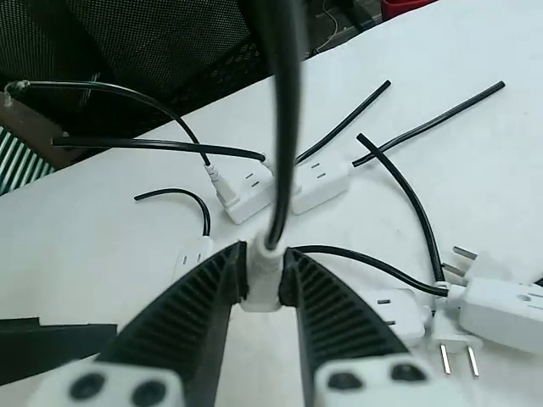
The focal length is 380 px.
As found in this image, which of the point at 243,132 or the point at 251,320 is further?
the point at 243,132

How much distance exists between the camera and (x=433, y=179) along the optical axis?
0.265m

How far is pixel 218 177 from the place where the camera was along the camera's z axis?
0.294 metres

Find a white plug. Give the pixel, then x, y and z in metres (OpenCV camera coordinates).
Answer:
(264, 284), at (-0.001, 0.028, 0.126)

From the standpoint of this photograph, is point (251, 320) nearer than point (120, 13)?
Yes

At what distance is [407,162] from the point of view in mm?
282

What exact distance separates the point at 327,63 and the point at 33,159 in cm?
64.4

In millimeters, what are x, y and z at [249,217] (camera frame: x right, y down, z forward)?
(-14, 16, 310)

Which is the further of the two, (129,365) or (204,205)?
(204,205)

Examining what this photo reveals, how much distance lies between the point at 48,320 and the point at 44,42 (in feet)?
1.374

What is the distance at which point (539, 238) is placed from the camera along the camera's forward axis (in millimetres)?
217

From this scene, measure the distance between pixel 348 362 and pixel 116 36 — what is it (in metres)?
0.622

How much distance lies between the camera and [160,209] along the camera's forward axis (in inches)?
14.02

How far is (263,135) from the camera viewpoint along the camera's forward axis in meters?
0.363

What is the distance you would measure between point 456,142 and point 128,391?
10.69 inches

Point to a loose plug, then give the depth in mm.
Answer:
(488, 268), 216 mm

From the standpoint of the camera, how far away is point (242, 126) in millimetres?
384

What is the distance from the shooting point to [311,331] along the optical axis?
0.301 ft

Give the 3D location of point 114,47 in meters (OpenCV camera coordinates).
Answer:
(-0.233, -0.231, 0.592)
